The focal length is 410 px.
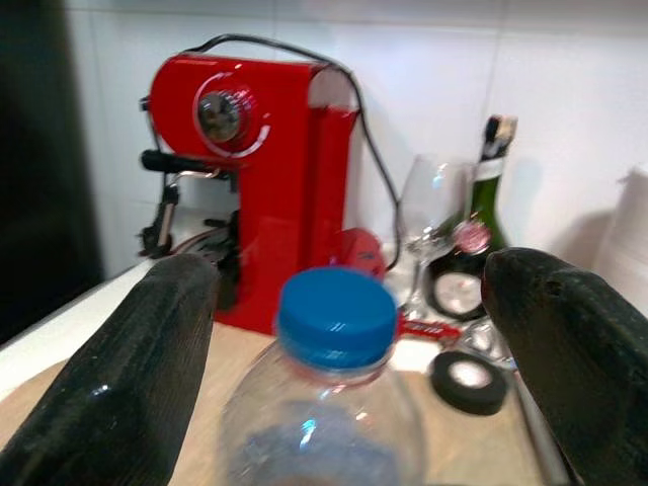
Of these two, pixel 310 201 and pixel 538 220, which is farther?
pixel 538 220

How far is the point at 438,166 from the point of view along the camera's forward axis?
424mm

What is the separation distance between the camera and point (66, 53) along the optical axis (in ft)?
1.958

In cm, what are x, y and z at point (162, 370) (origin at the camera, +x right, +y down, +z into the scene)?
(-2.6, 2.1, 6.5)

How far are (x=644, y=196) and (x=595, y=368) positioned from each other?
0.387 meters

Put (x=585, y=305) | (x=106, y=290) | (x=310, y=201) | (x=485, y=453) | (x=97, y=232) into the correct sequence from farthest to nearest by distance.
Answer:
(x=97, y=232) → (x=106, y=290) → (x=310, y=201) → (x=485, y=453) → (x=585, y=305)

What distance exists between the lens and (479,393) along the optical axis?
36.6cm

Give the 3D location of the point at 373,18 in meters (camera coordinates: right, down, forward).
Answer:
(0.062, -0.274, 0.510)

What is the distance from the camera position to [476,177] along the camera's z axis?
46.2 cm

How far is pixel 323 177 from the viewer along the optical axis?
0.407 meters

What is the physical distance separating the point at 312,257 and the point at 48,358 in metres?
0.267

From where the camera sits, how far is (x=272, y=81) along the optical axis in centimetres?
35.8

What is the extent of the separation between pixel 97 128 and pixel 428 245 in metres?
0.556

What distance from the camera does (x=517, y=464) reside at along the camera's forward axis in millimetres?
315

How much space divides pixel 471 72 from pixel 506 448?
0.416m

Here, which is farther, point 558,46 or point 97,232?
point 97,232

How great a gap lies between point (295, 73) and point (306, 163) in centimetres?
7.9

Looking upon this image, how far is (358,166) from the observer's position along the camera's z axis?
46.2 centimetres

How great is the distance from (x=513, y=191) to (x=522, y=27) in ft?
0.644

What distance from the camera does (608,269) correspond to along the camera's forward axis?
0.394 m

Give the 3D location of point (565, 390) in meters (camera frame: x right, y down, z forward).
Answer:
(0.042, 0.027, 0.071)

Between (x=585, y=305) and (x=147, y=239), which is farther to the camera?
(x=147, y=239)

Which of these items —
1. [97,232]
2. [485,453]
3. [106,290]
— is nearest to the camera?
[485,453]
